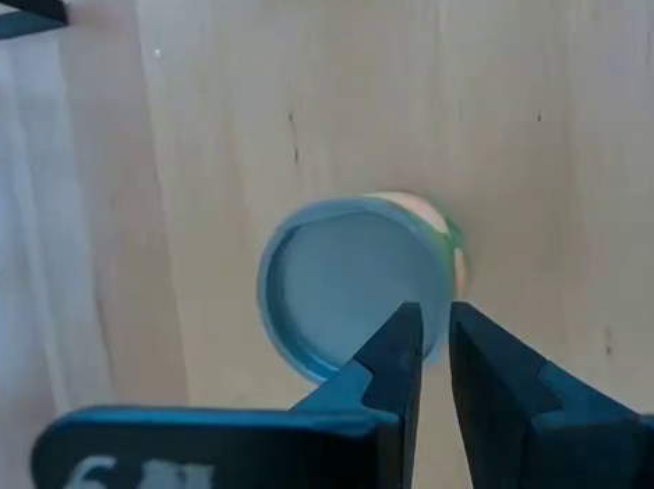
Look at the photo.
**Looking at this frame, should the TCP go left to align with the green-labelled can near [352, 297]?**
yes

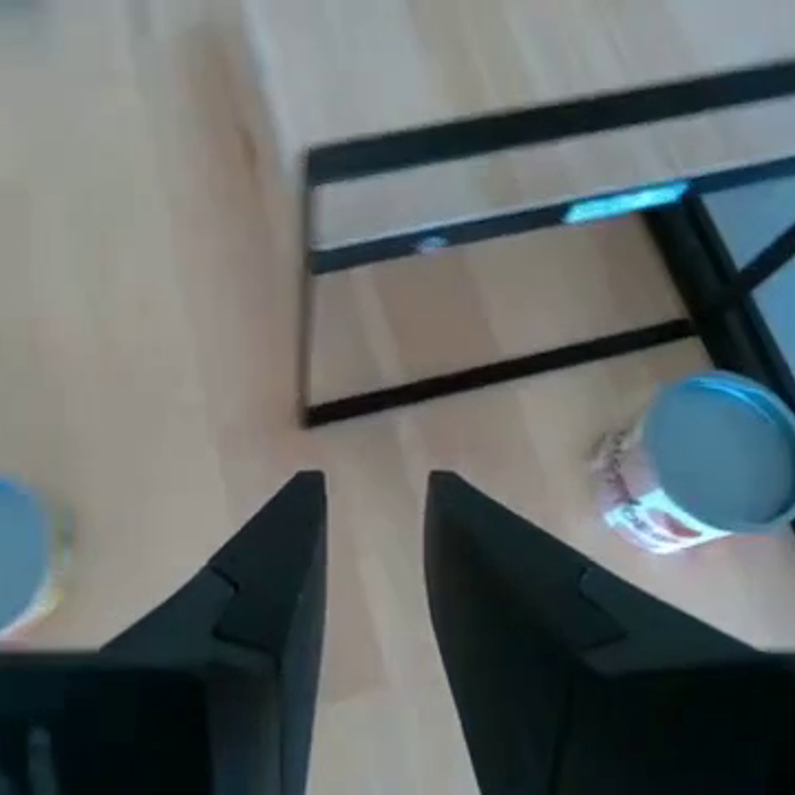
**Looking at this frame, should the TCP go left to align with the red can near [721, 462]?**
no

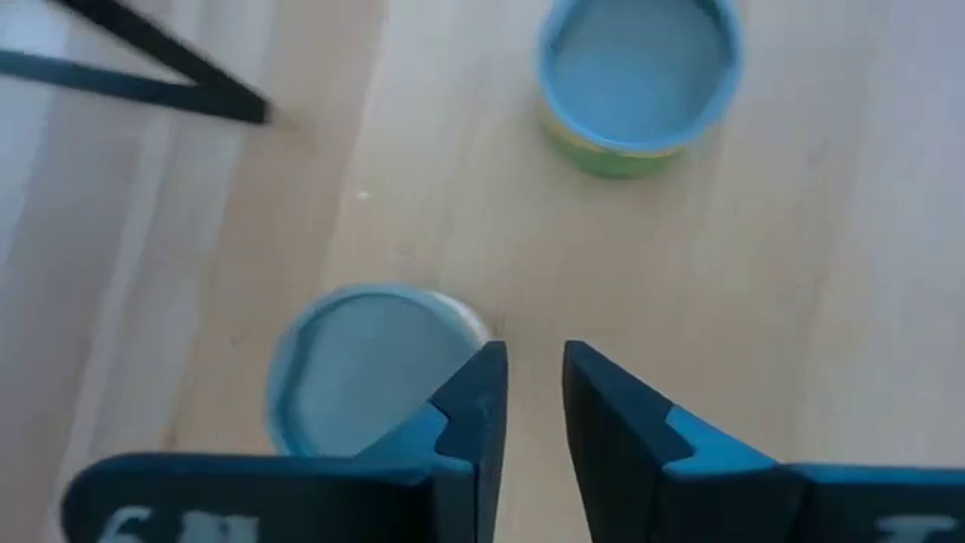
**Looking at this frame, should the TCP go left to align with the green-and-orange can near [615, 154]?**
no

